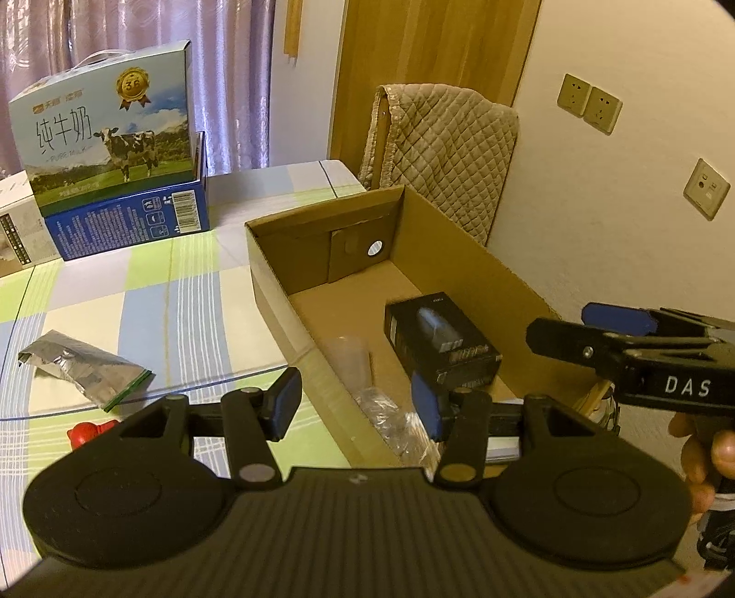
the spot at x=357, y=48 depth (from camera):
21.6 in
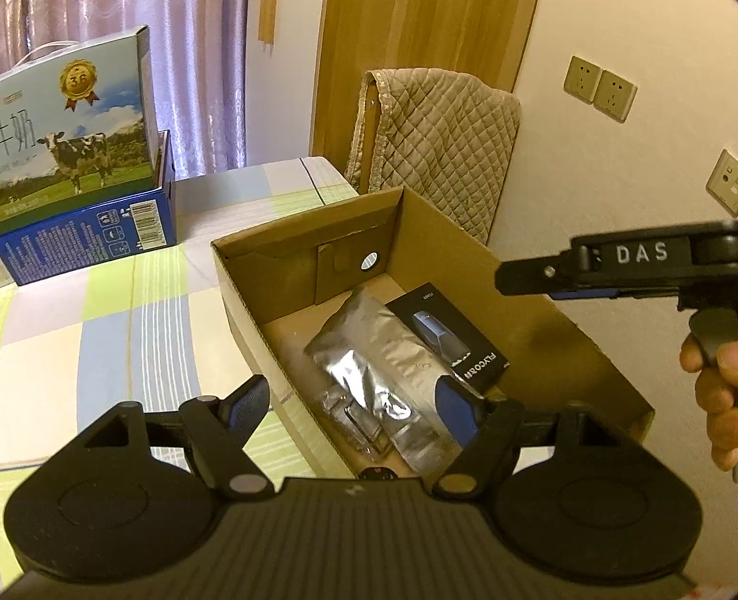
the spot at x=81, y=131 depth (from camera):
10.5 in
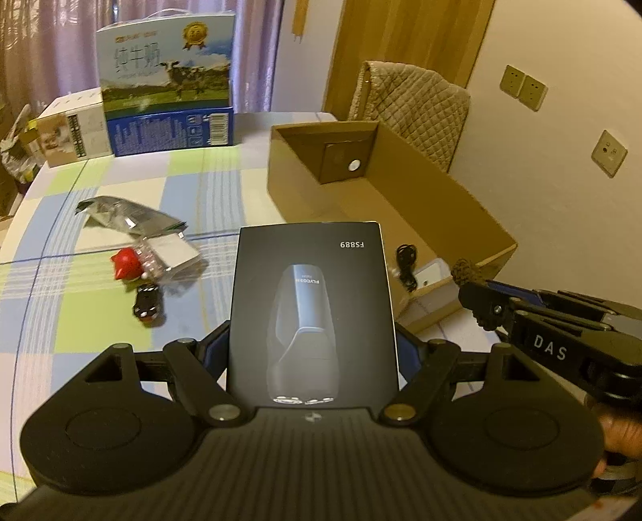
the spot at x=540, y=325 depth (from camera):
4.4 in
